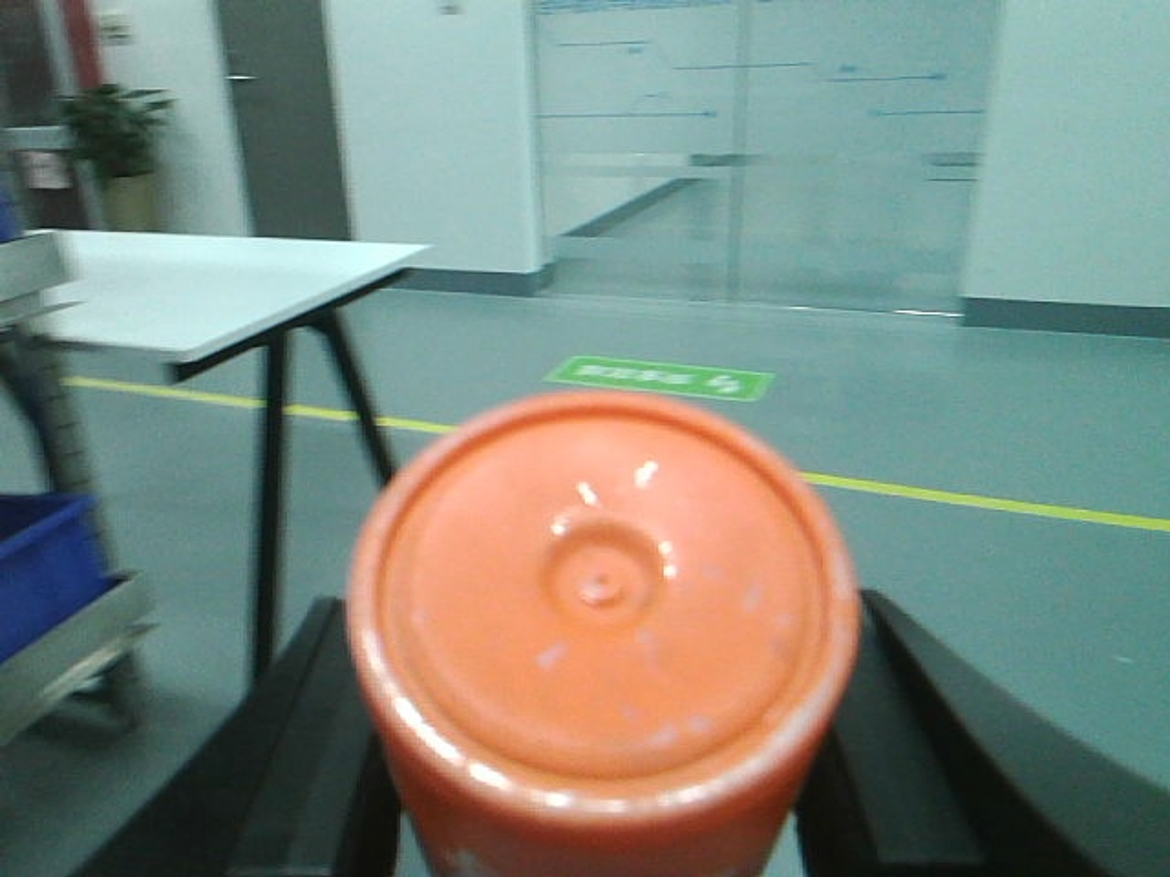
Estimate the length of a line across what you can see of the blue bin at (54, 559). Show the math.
Actual size ≈ 18.4 cm
Opposite edges: (54, 494), (54, 625)
Size in pixels = 625 - 494 = 131 px
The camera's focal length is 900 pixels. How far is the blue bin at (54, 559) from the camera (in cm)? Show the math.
Depth = focal length · actual size / size in pixels = 900 · 18.4 / 131 = 126.4 cm
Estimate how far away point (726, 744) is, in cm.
7.2
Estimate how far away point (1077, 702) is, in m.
1.489
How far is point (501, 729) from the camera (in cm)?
7.2
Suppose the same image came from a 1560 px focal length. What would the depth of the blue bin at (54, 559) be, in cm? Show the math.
Depth = focal length · actual size / size in pixels = 1560 · 18.4 / 131 = 219.1 cm
